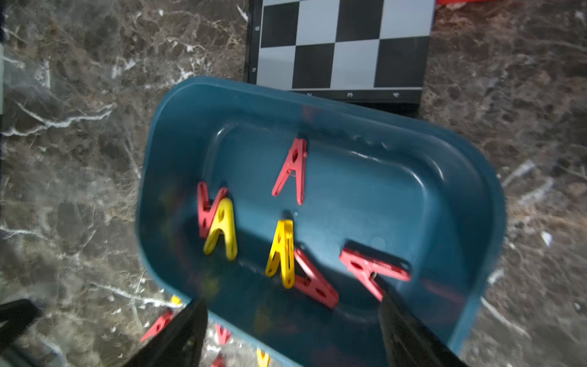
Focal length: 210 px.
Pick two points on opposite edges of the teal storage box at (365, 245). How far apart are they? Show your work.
Actual size ≈ 24.7 cm
Opposite edges: (138, 202), (491, 270)
Apparent size = sqrt((491 - 138)^2 + (270 - 202)^2) = 359 px
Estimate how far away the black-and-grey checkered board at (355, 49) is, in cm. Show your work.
Actual size ≈ 13.7 cm
Opposite edges: (249, 47), (426, 51)
Apparent size = sqrt((426 - 249)^2 + (51 - 47)^2) = 177 px
Distance from the camera = focal length * actual size / apparent size = 210 * 13.7 / 177 = 16.3 cm
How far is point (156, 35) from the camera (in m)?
0.248
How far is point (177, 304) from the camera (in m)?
0.259
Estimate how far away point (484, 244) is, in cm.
10.7
